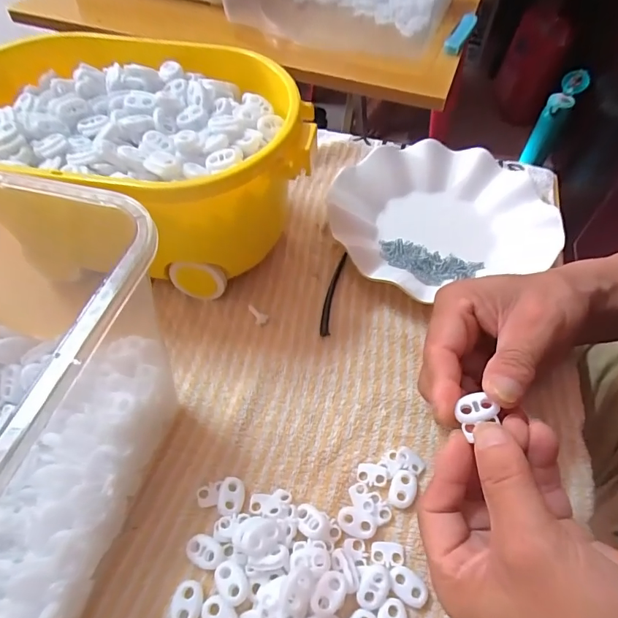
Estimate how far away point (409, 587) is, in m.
0.224
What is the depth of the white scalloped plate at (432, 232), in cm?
36.4
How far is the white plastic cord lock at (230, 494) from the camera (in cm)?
24.7
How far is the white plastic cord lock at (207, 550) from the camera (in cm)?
23.3
